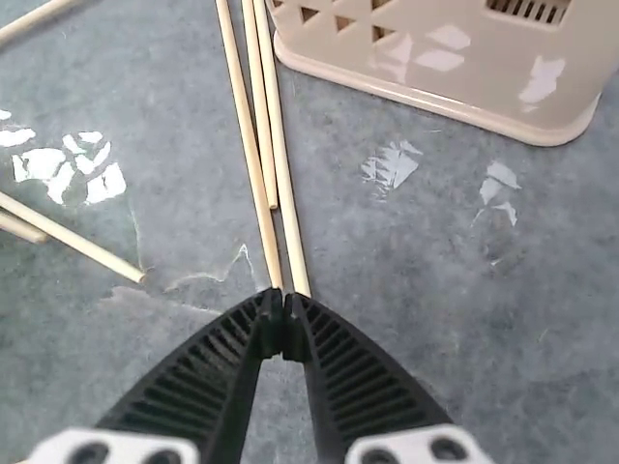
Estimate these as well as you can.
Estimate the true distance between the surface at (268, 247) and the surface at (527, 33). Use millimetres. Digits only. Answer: 119
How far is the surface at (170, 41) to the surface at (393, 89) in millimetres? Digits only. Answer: 123
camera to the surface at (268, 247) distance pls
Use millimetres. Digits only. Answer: 181
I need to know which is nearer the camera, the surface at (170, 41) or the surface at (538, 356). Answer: surface at (538, 356)
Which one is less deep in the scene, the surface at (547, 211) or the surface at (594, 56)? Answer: surface at (594, 56)
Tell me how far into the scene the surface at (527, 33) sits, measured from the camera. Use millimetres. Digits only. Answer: 138
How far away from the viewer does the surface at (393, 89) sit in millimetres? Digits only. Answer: 194
